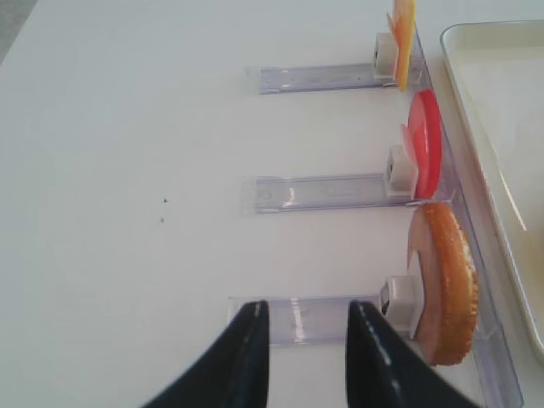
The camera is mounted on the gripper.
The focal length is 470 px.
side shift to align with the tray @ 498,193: Right 16 centimeters.
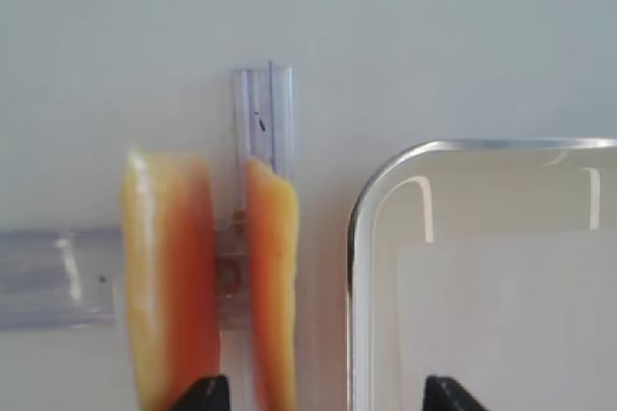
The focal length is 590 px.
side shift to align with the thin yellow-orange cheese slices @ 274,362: Left 1 centimeter.
